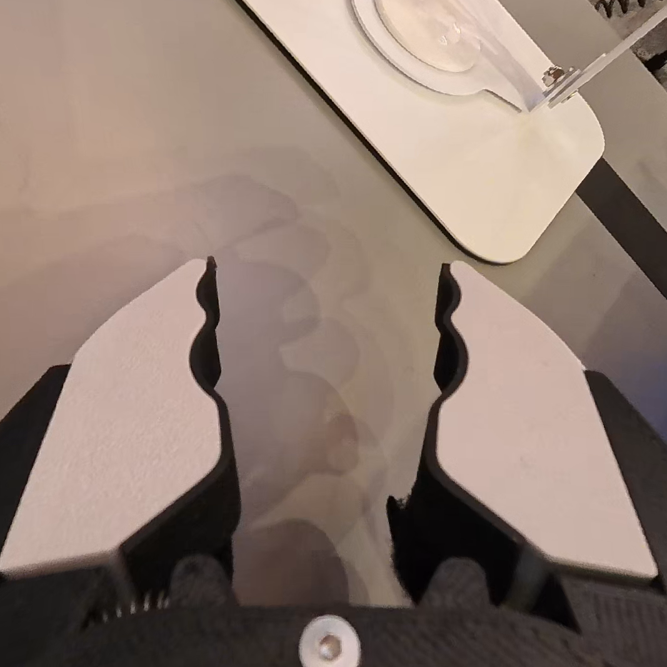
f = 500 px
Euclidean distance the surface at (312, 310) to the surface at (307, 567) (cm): 7.8
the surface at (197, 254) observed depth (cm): 16.0
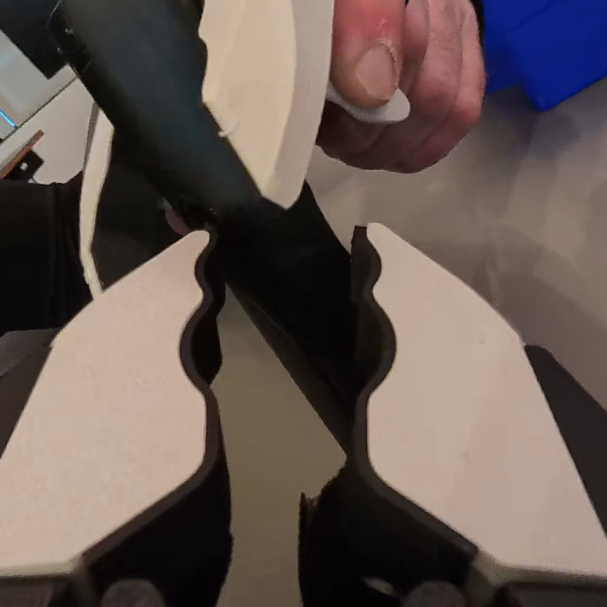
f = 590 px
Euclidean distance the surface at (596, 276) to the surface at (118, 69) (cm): 18.1
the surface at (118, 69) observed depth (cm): 11.6
